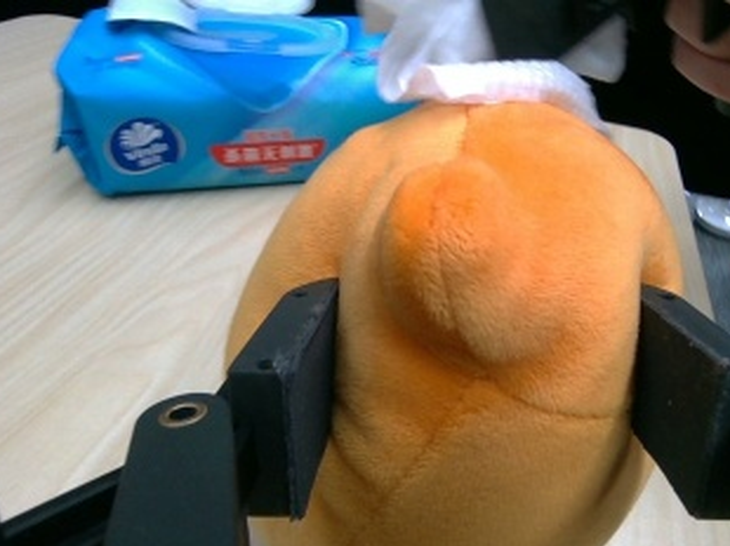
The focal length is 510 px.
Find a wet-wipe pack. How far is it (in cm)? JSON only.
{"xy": [213, 102], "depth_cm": 25.9}
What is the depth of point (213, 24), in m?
0.282
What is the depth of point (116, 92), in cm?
24.6
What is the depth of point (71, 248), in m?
0.245
